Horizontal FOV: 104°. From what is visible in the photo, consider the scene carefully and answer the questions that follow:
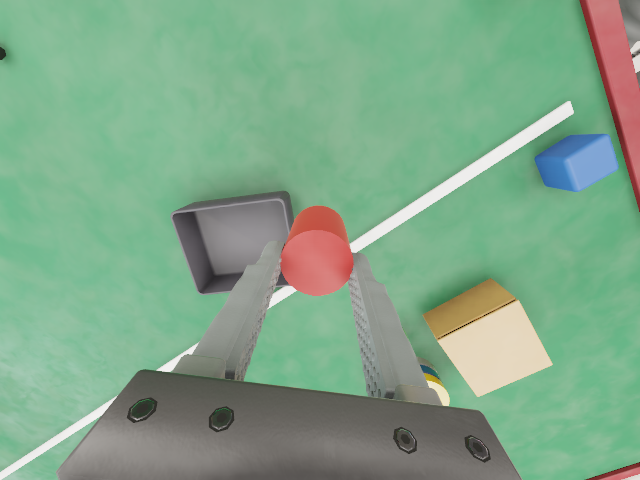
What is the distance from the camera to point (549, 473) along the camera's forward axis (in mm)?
522

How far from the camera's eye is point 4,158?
0.995 ft

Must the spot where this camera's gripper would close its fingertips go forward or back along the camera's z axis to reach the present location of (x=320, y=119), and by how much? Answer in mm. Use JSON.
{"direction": "forward", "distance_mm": 117}

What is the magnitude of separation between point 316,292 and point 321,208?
0.215 ft

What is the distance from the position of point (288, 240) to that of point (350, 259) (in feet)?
0.127

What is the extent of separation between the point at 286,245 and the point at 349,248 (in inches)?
1.45

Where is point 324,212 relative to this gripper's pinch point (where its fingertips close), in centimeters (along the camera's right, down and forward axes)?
(0.6, -3.2, 1.1)

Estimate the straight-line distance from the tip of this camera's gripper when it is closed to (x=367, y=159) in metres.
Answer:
0.181

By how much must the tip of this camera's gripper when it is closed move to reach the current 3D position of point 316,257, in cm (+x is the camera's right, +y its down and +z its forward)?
(0.0, -0.2, -2.0)

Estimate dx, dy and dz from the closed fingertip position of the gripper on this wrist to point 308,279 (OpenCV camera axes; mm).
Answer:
(-5, 12, -15)

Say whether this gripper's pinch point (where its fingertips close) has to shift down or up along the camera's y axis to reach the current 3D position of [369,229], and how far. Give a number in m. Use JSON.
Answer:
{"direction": "up", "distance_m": 0.026}

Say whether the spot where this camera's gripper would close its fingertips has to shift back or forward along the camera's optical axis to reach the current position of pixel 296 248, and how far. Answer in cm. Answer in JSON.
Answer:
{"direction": "back", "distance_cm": 2.2}

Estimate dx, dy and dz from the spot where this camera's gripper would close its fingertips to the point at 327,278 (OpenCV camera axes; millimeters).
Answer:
(7, 11, -15)

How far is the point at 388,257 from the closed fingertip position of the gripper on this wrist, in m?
0.204

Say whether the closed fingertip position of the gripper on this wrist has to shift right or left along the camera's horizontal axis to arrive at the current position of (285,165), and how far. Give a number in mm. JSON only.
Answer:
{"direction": "left", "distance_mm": 40}

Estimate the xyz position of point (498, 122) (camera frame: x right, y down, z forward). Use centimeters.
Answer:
(20.4, -13.4, 28.4)

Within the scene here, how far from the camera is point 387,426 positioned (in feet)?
0.171

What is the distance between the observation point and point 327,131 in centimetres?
28.9

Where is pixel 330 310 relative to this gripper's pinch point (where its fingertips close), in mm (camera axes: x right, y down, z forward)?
(18, 95, 211)

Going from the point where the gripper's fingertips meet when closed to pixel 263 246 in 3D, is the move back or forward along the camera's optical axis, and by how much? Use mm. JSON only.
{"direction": "forward", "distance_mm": 171}
